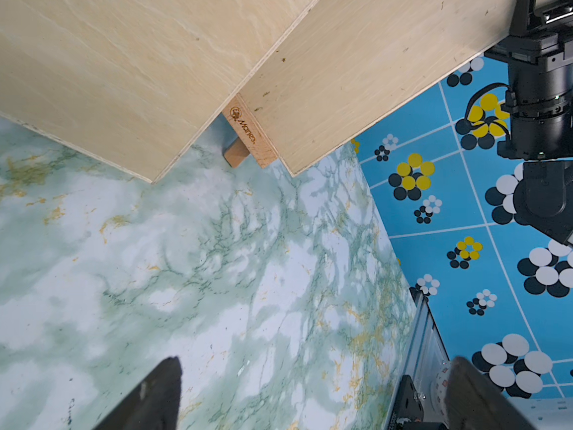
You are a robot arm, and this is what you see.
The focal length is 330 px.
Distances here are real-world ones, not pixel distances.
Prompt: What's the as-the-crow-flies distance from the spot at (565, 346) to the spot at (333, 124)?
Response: The distance is about 63.8 cm.

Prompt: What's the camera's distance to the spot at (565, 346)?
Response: The spot at (565, 346) sits about 61.8 cm away.

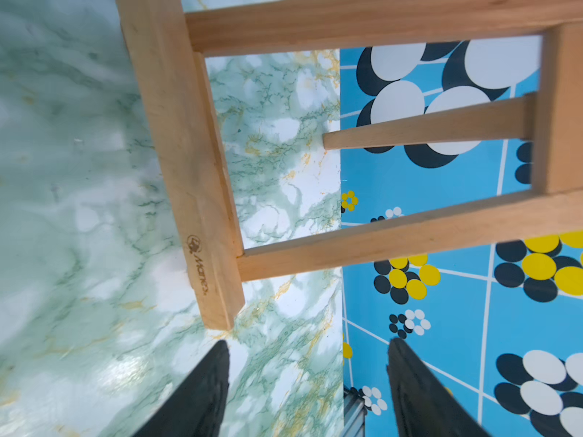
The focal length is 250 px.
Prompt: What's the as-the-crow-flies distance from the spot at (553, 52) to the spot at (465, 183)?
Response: The distance is about 22.9 cm.

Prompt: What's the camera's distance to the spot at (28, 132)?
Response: The spot at (28, 132) sits about 13.2 cm away.

